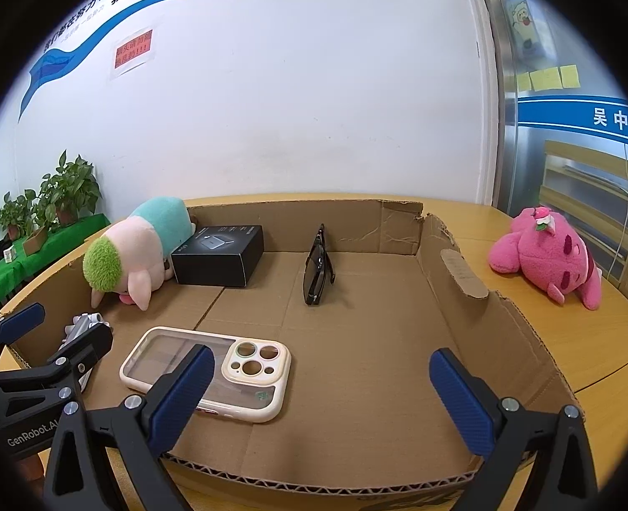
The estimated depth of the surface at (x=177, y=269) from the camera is 30 centimeters.
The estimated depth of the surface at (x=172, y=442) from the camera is 6 centimeters.
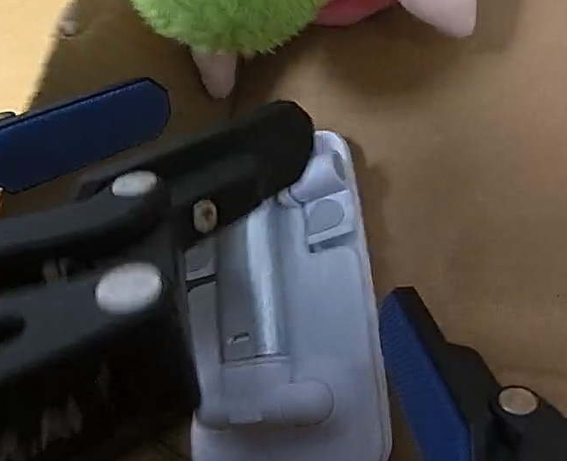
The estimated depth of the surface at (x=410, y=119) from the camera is 16 centimeters.
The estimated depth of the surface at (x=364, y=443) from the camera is 13 centimeters.
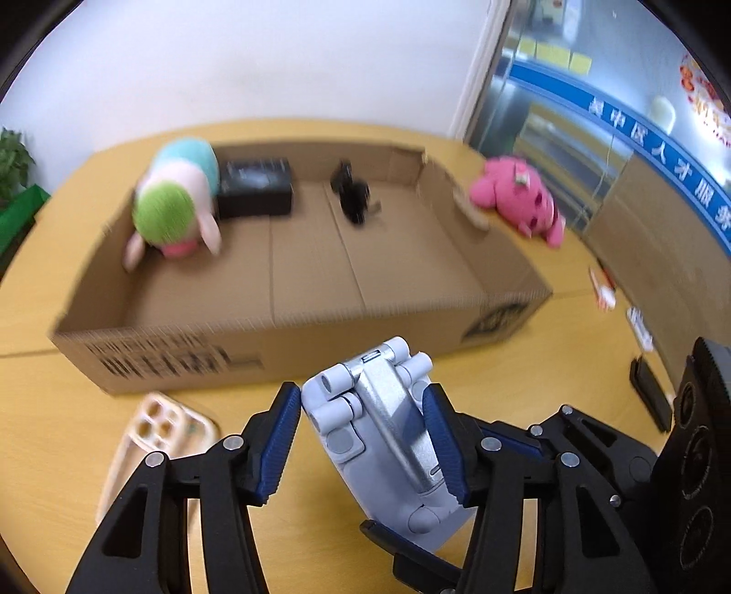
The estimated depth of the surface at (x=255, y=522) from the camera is 16 centimeters.
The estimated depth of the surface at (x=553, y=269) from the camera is 44 centimeters.
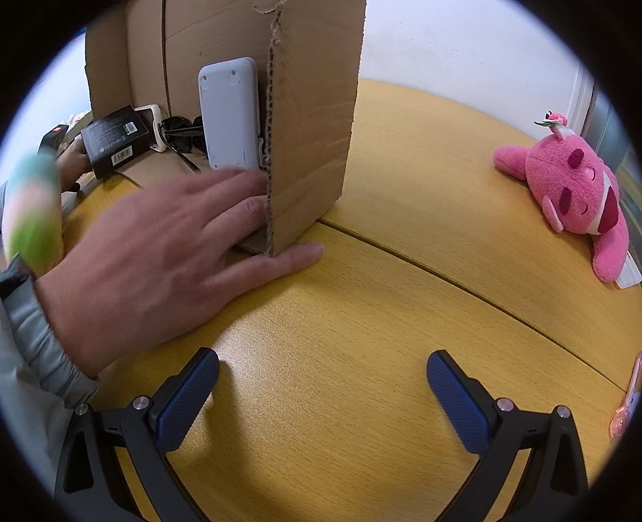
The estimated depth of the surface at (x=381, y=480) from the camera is 8 centimeters.
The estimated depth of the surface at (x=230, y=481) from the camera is 8 centimeters.
